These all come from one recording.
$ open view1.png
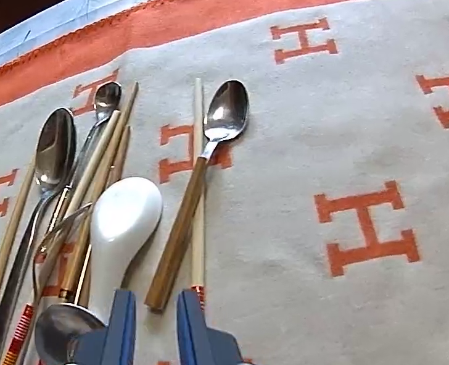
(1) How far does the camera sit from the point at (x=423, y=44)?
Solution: roughly 23.0 centimeters
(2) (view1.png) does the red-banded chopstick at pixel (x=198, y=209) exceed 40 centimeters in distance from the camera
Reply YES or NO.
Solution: NO
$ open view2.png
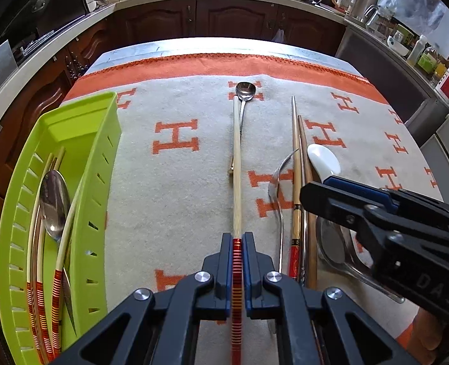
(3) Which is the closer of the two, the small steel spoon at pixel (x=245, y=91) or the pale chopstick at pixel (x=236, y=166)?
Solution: the pale chopstick
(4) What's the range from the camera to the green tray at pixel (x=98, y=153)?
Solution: roughly 13.1 centimeters
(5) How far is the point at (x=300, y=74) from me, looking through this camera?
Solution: roughly 28.8 centimeters
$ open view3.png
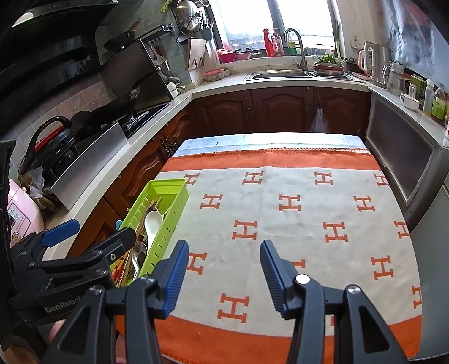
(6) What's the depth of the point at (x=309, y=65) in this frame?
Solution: roughly 109.0 centimeters
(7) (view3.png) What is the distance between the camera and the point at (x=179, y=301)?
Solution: roughly 24.7 centimeters
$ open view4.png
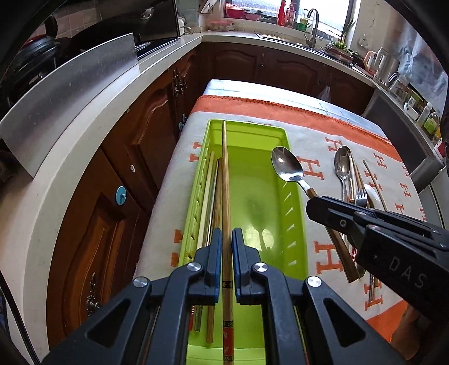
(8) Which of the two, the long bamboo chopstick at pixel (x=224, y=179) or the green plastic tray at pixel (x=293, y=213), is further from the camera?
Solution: the green plastic tray
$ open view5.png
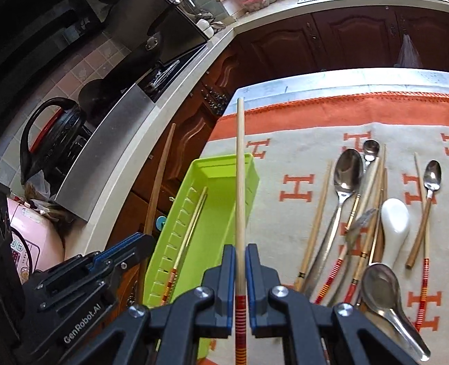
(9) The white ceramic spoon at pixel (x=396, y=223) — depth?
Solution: roughly 16.7 centimeters
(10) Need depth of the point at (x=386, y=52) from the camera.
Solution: roughly 56.7 centimeters
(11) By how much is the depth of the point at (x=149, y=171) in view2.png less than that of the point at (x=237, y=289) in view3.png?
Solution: 8.1 centimeters
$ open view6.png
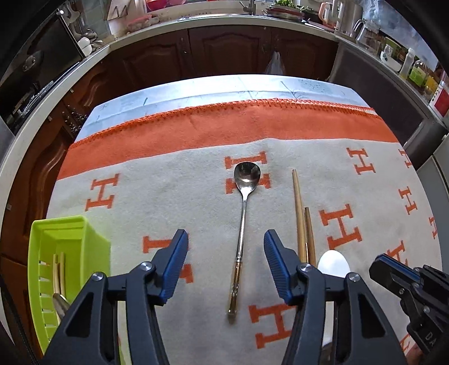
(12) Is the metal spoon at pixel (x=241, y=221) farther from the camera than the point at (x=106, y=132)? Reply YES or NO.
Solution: NO
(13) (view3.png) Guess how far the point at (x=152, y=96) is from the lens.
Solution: roughly 95.5 centimeters
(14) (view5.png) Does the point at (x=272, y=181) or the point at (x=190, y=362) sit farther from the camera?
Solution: the point at (x=272, y=181)
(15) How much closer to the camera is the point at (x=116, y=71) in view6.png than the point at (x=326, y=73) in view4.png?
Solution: 14.7 centimeters
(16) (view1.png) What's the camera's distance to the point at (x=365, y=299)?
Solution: roughly 15.9 centimeters
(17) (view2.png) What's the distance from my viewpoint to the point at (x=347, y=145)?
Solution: roughly 20.7 centimeters
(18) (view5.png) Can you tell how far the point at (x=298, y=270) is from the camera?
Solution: roughly 21.9 centimeters
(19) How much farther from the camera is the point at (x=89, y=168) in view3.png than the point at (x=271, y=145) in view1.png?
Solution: 22.9 centimeters
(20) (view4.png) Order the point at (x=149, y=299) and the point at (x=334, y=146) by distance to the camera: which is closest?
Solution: the point at (x=149, y=299)
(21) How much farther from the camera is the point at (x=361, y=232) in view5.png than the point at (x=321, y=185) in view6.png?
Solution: 3.2 centimeters
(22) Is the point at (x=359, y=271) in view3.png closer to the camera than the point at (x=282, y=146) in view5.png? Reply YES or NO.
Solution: YES
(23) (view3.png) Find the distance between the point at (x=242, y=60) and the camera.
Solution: roughly 127.1 centimeters
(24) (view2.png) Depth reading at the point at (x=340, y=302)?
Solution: roughly 5.5 centimeters
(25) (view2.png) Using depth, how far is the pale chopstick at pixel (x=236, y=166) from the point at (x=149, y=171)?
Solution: roughly 7.9 centimeters
